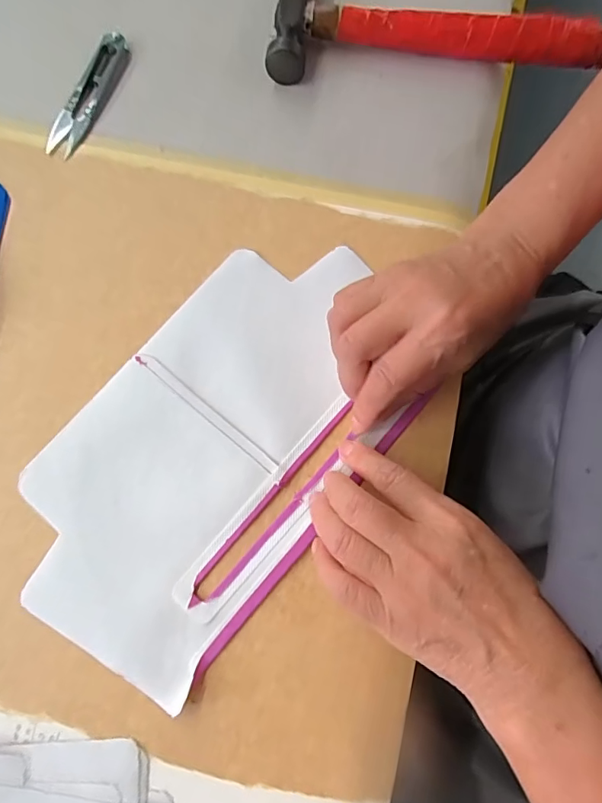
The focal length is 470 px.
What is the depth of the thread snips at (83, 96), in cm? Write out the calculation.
Opposite edges: (120, 33), (50, 155)
Real size ≈ 10.4 cm
Apparent size = √((120 - 50)² + (155 - 33)²) = 141 px
Distance = focal length × real size / apparent size = 470 × 10.4 / 141 = 34.7 cm
